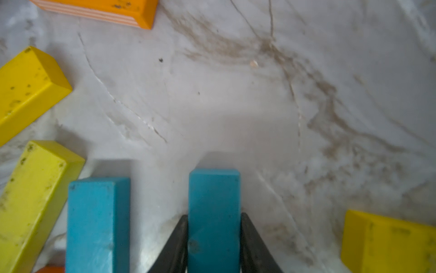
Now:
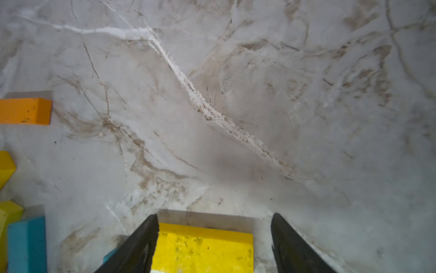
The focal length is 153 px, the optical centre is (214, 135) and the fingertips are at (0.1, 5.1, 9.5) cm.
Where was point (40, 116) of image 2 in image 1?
[148, 7]
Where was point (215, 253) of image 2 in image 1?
out of view
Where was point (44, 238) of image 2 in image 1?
[129, 214]
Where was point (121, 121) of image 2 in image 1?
[296, 50]
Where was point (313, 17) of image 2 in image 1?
out of view
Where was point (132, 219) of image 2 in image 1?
[305, 202]
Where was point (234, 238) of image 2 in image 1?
out of view
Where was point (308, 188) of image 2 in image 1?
out of view
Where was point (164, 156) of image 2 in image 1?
[369, 115]
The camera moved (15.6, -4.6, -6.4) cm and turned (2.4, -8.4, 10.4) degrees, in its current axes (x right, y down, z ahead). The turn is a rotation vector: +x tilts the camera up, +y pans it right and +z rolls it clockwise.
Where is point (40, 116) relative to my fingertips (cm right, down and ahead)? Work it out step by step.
In image 1: (148, 7)
Lens distortion: small
Without the rotation = (148, 7) rotated by (-2.4, 8.4, -10.4) degrees = (156, 35)
Parallax in x = 156 − 40 = 116 px
Pixels from centre = 156 − 214 = -58 px
Depth = (focal length × move right − pixels from centre × move ahead) ÷ parallax = (153 × 15.6 − (-58) × (-6.4)) ÷ 116 = (2386.8 − 371.2) ÷ 116 = 2015.6 ÷ 116 = 17.4 cm
Right of the camera ≈ -19.9 cm
Down from the camera ≈ -2.0 cm
Offset = (right, down, depth) − fingertips = (-19.9, -2.0, 17.4) − (0.1, 5.1, 9.5) = (-20.0, -7.1, 7.9) cm
Between the fingers? no
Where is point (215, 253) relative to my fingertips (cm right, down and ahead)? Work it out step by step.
In image 1: out of view, so can't triangulate
Depth ≈ 11.6 cm
Right of the camera ≈ 0.1 cm
Down from the camera ≈ 8.4 cm
Offset = (right, down, depth) − fingertips = (0.1, 8.4, 11.6) − (0.1, 5.1, 9.5) = (0.0, 3.3, 2.1) cm
Between the fingers? no
